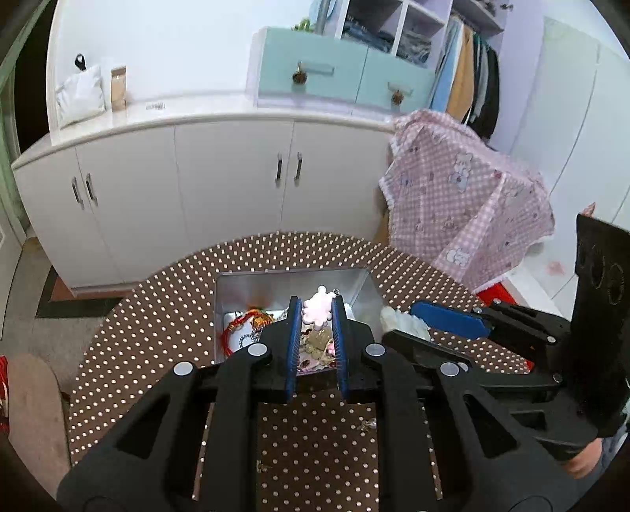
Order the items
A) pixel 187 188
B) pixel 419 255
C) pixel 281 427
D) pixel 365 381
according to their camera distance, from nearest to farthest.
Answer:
pixel 365 381 → pixel 281 427 → pixel 187 188 → pixel 419 255

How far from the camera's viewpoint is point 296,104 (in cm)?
73.5

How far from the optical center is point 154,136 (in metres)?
0.543

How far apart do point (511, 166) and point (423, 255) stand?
519 mm

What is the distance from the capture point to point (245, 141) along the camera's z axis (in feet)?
2.206

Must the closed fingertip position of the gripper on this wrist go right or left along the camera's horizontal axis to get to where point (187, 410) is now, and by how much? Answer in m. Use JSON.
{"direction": "left", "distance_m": 0.035}

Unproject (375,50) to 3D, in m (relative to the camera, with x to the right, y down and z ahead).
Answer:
(0.210, -0.692, 0.655)

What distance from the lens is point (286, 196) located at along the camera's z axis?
2.828 ft

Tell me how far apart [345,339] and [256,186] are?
30.32 inches

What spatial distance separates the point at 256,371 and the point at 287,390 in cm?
1.2

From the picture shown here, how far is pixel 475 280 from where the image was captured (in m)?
0.899

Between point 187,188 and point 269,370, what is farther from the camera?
point 187,188

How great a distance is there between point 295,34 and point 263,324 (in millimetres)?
799

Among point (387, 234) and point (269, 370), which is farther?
point (387, 234)

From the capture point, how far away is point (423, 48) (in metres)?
0.722

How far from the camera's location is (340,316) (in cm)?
9.9

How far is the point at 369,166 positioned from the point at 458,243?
0.445 m

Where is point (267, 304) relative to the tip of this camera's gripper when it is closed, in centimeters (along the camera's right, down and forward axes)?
(-4.8, 2.5, 10.2)

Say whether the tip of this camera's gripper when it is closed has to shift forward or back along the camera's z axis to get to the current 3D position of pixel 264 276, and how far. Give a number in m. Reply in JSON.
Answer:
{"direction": "forward", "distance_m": 0.070}

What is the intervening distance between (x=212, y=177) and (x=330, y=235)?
0.537 metres

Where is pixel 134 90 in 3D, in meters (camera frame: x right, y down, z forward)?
(-0.810, -0.675, 0.688)

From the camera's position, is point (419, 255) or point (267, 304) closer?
point (267, 304)

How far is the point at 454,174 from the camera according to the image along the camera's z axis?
2.239ft

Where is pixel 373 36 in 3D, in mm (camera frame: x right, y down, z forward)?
(202, -743, 625)

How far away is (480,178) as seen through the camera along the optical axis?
23.38 inches

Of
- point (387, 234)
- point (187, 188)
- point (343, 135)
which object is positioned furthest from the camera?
point (387, 234)

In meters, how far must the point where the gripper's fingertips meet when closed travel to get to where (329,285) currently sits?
0.099
